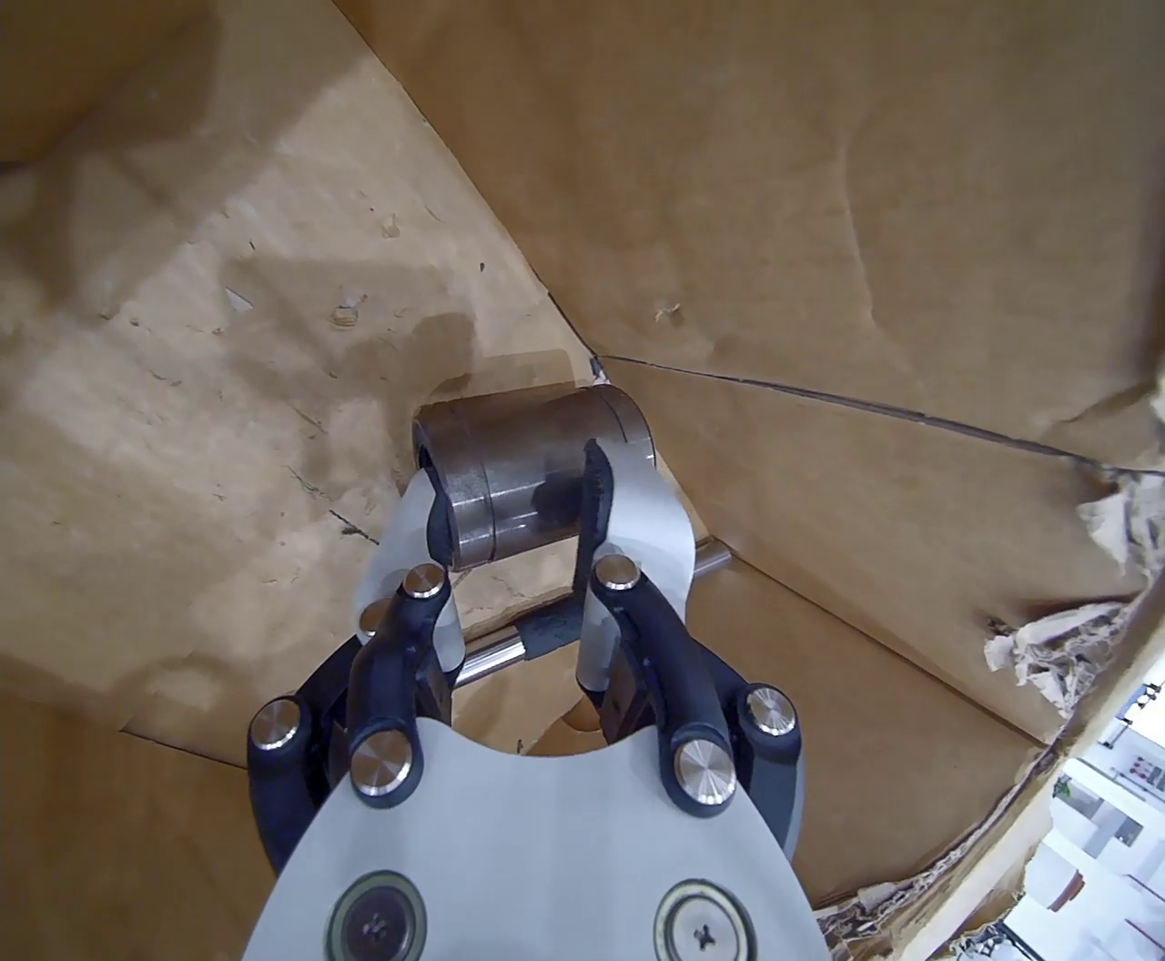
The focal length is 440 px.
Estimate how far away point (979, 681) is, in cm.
13.3
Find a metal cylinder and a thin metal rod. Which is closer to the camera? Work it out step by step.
Metal cylinder: at (503, 455), depth ≈ 13.1 cm
Thin metal rod: at (499, 649), depth ≈ 18.5 cm
Comparison: 13.1 < 18.5
Closer: metal cylinder
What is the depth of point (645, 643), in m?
0.075
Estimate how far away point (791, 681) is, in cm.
18.6
